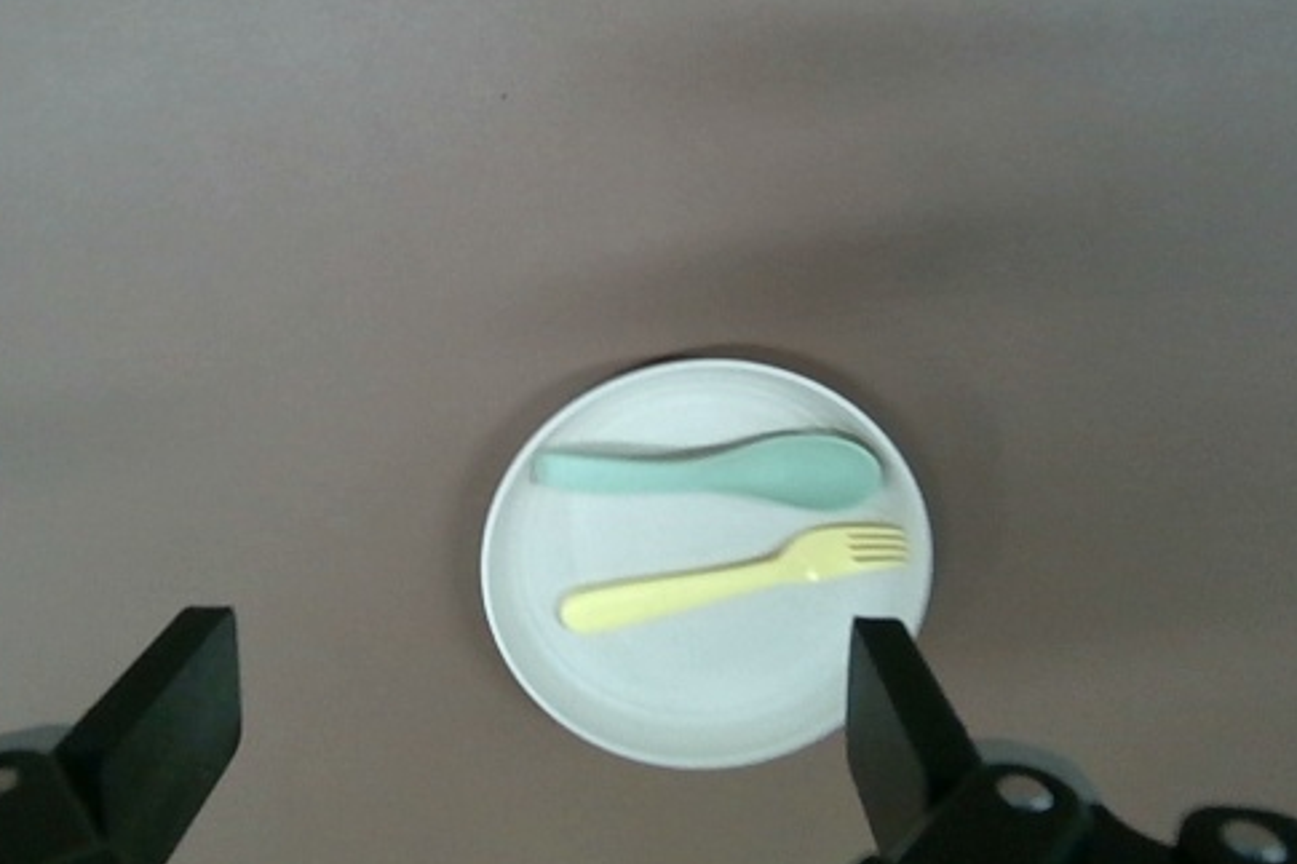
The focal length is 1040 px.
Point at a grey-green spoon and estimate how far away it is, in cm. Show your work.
Pixel: (811, 472)
Endpoints: (533, 470), (881, 470)
Apparent span = 881 - 533 = 348 px
Actual span ≈ 15.3 cm
Distance from the camera = focal length × actual span / apparent span = 1040 × 15.3 / 348 = 45.7 cm
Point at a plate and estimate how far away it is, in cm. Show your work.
Pixel: (728, 686)
Endpoints: (568, 726), (835, 395)
Apparent span = √((835 - 568)² + (726 - 395)²) = 425 px
Actual span ≈ 19.9 cm
Distance from the camera = focal length × actual span / apparent span = 1040 × 19.9 / 425 = 48.7 cm
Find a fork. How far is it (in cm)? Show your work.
Pixel: (830, 552)
Endpoints: (561, 612), (905, 535)
Apparent span = √((905 - 561)² + (612 - 535)²) = 353 px
Actual span ≈ 16.1 cm
Distance from the camera = focal length × actual span / apparent span = 1040 × 16.1 / 353 = 47.4 cm
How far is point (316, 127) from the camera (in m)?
0.431
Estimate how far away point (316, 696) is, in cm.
49.2
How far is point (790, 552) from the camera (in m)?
0.474
